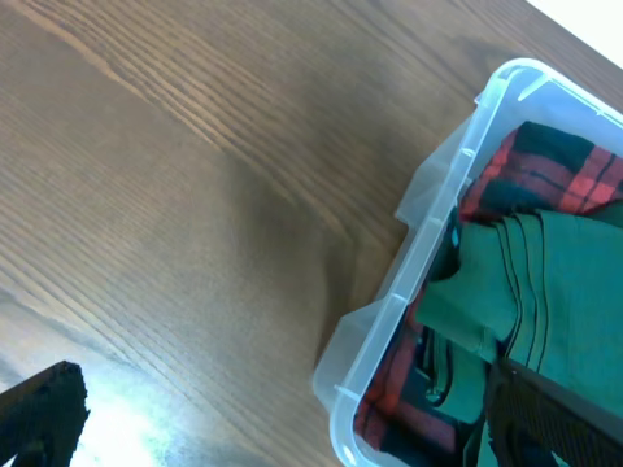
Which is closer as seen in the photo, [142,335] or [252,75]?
[142,335]

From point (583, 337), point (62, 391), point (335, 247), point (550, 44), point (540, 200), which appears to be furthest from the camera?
point (550, 44)

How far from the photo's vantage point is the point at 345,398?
217mm

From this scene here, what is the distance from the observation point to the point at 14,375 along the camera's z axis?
288 mm

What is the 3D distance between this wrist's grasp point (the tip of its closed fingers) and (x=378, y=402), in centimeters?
19.6

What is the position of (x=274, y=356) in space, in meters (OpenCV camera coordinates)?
(-0.030, 0.099, 0.338)

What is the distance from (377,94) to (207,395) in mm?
310

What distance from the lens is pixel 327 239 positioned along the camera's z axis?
0.369 metres

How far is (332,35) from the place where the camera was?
41.3 cm

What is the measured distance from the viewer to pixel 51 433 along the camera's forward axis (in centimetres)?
8.0

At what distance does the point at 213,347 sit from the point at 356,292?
0.127 meters

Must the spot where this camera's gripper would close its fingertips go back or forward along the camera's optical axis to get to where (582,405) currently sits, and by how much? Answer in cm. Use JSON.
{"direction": "back", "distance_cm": 2.1}

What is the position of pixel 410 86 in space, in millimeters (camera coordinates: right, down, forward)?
(96, -144, 422)

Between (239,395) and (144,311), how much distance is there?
99 mm

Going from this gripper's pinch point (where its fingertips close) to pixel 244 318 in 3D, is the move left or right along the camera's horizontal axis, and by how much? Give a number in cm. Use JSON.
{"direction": "left", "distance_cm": 4.5}

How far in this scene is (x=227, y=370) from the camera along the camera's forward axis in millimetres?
326

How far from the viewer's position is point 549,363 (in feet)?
0.800

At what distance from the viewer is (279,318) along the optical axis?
1.131 feet

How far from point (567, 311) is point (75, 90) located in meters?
0.393

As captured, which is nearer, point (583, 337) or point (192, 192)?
point (583, 337)

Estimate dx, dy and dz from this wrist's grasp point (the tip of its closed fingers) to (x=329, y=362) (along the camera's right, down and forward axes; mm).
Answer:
(23, 70, 246)

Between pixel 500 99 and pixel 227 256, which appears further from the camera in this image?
pixel 227 256

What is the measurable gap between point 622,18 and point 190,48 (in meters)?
0.438

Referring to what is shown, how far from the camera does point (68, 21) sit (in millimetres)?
351

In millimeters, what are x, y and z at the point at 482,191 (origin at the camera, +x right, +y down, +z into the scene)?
(126, -31, 325)

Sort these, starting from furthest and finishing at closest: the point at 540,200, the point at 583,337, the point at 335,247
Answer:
1. the point at 335,247
2. the point at 540,200
3. the point at 583,337

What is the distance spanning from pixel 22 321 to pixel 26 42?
23.5 cm
